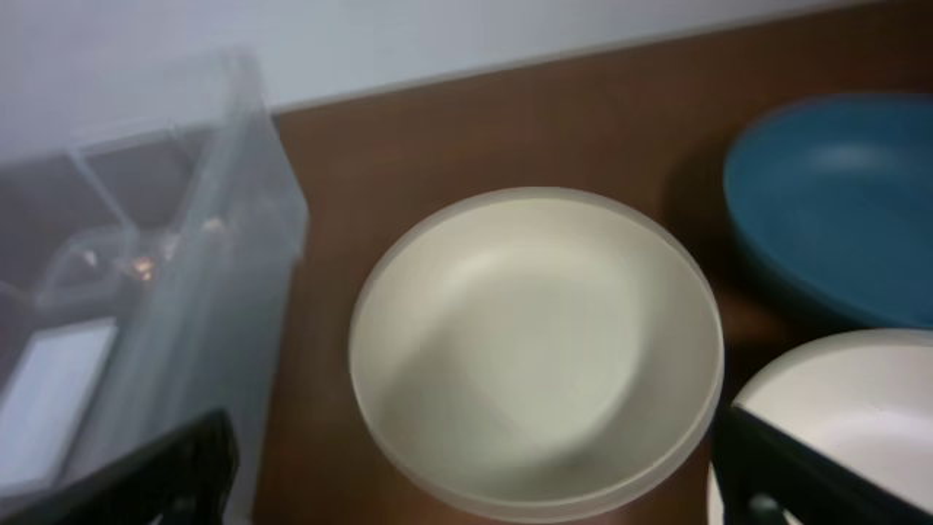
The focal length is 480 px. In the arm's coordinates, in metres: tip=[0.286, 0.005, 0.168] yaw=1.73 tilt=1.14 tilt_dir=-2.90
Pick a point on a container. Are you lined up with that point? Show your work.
Container: pixel (153, 210)
Going straight down, the gripper lands: below the picture
Error right in the picture ≈ -0.317 m
Error up in the picture ≈ 0.278 m
Picture right, in the arm's axes = (cos(yaw), sin(yaw)) = (cos(1.73), sin(1.73)) = (-0.159, 0.987)
Picture up, in the arm's axes = (-sin(yaw), cos(yaw)) = (-0.987, -0.159)
Move = error right × picture right + error up × picture up = -0.317 × (-0.159, 0.987) + 0.278 × (-0.987, -0.159) = (-0.224, -0.357) m
Target = tip + move = (0.286, 0.005) + (-0.224, -0.357) = (0.062, -0.352) m
Distance to move = √((-0.224)² + (-0.357)²) = 0.421 m
Lined up (within 0.02 m)? 0.421 ≥ 0.02, so no
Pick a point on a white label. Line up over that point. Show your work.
White label: pixel (53, 379)
Going straight down, the gripper lands: below the picture
Error right in the picture ≈ -0.334 m
Error up in the picture ≈ 0.119 m
Picture right, in the arm's axes = (cos(yaw), sin(yaw)) = (cos(1.73), sin(1.73)) = (-0.159, 0.987)
Picture up, in the arm's axes = (-sin(yaw), cos(yaw)) = (-0.987, -0.159)
Move = error right × picture right + error up × picture up = -0.334 × (-0.159, 0.987) + 0.119 × (-0.987, -0.159) = (-0.064, -0.349) m
Target = tip + move = (0.286, 0.005) + (-0.064, -0.349) = (0.222, -0.344) m
Distance to move = √((-0.064)² + (-0.349)²) = 0.355 m
Lined up already (within 0.02 m)? 0.355 ≥ 0.02, so no
